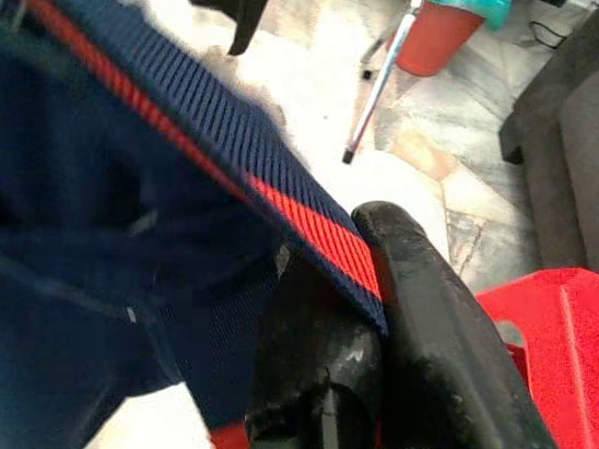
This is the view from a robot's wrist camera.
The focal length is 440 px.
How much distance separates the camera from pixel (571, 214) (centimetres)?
95.8 cm
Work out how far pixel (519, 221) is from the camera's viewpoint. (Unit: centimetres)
117.5 cm
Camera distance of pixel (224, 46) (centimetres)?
117.8 cm
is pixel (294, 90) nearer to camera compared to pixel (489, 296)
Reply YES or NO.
NO
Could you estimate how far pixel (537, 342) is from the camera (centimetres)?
57.0 cm
